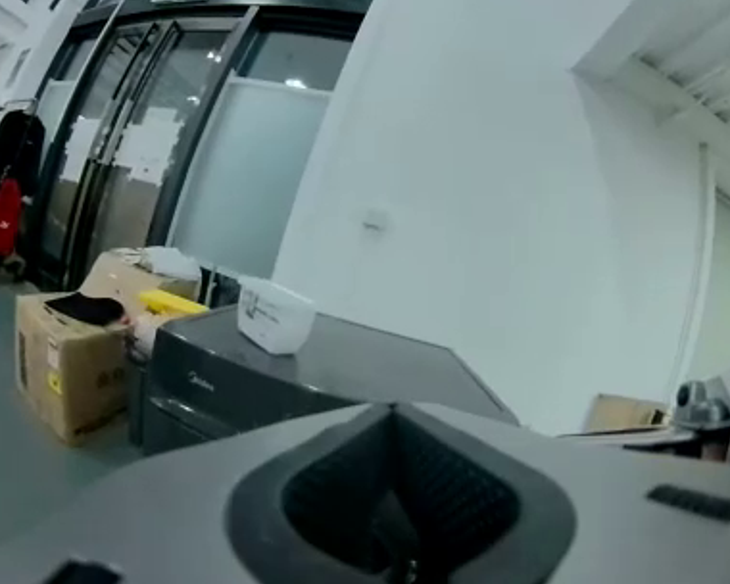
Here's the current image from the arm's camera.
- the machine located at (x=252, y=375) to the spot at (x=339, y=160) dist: 1.10 m
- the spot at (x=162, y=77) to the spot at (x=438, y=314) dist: 2.58 m
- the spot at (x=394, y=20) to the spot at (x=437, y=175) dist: 0.93 m
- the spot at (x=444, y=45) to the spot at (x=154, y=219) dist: 1.99 m
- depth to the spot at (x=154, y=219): 1.62 m
